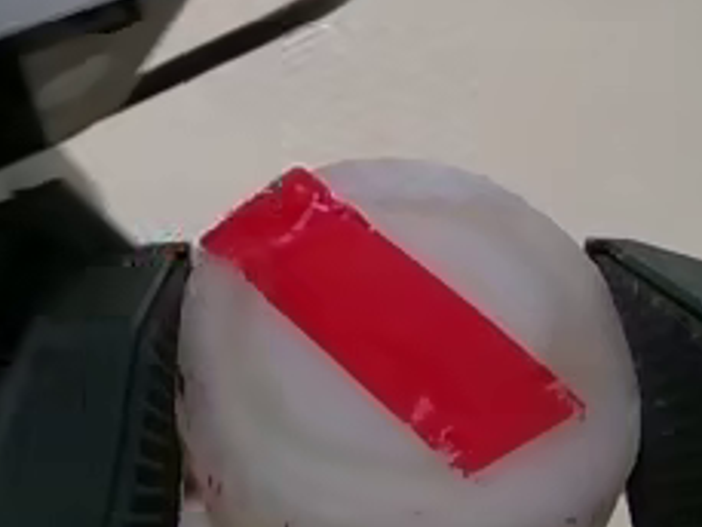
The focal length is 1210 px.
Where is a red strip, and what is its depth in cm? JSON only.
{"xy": [476, 396], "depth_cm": 8.7}
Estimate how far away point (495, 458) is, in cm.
8.5
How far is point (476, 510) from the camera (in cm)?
8.3
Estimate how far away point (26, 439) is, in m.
0.069
